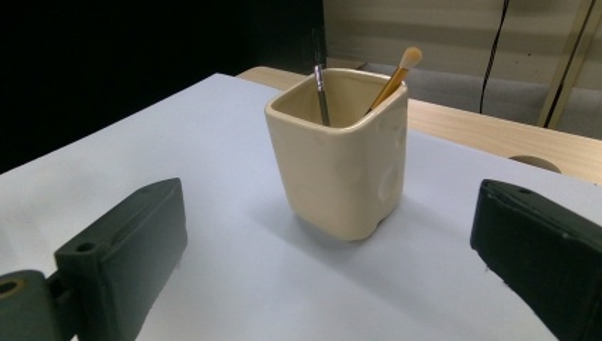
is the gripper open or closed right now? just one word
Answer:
open
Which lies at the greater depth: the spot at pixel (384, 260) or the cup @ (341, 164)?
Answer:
the spot at pixel (384, 260)
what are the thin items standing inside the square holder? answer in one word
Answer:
brushes
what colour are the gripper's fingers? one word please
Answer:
black
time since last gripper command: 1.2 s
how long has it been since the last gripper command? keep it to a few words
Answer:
1.2 seconds
